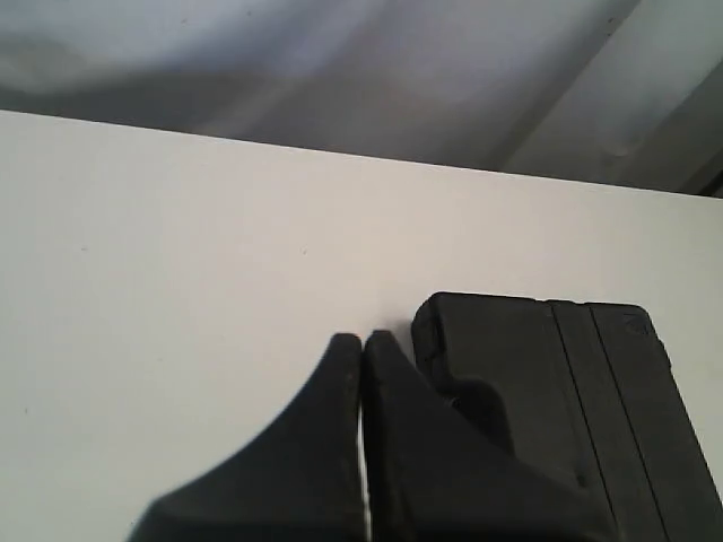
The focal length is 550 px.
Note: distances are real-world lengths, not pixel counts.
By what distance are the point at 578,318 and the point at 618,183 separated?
1.824 ft

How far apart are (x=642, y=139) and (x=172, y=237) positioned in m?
0.728

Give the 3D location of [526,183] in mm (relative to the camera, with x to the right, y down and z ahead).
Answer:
(198, -74, 660)

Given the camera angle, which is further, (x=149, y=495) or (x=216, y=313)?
(x=216, y=313)

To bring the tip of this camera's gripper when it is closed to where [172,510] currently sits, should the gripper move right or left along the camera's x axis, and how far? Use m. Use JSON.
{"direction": "left", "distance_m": 0.020}

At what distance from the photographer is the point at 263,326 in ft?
1.569

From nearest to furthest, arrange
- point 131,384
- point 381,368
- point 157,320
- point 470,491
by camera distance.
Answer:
point 470,491
point 381,368
point 131,384
point 157,320

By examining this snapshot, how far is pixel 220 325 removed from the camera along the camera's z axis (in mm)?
470

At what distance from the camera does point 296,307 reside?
0.496m

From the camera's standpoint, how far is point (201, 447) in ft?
1.356

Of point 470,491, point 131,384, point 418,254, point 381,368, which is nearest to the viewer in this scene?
point 470,491

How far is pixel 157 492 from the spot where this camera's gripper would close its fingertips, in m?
0.337

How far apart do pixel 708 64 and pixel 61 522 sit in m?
0.866

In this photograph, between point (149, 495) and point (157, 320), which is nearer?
point (149, 495)

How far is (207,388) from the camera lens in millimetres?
438

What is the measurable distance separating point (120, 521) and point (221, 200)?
284 millimetres

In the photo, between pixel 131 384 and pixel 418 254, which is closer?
pixel 131 384

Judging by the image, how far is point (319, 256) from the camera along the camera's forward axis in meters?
0.533

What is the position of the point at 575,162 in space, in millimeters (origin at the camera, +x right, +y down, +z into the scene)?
(355, -138, 920)

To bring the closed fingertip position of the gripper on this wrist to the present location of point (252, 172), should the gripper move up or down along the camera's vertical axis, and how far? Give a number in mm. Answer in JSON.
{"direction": "up", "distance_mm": 108}

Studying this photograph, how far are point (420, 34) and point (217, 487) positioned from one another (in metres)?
0.717

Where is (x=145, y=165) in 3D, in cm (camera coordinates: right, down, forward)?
(-20.9, -7.9, 54.5)

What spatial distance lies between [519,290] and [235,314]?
28.3 cm

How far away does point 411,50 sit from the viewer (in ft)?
2.387

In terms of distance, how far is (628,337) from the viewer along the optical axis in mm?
498

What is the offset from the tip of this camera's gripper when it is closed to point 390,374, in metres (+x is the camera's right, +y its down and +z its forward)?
(0.004, -0.010, -0.024)

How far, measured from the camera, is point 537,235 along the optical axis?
61.6 centimetres
